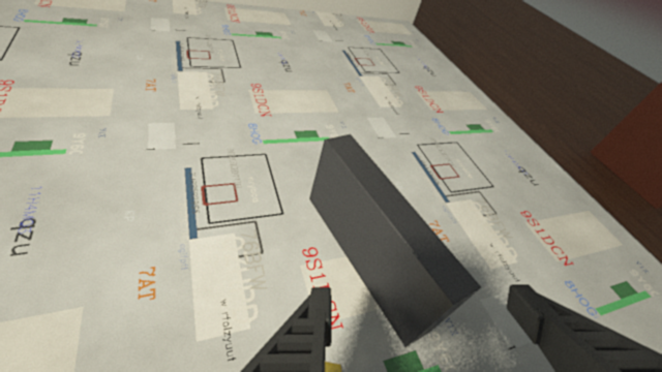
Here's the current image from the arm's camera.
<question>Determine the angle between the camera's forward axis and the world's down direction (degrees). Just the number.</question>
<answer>45</answer>
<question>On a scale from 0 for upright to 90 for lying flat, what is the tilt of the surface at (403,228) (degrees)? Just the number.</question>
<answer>89</answer>
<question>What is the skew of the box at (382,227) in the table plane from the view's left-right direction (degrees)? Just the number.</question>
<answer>59</answer>
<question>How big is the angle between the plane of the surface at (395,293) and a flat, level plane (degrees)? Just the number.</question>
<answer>90</answer>
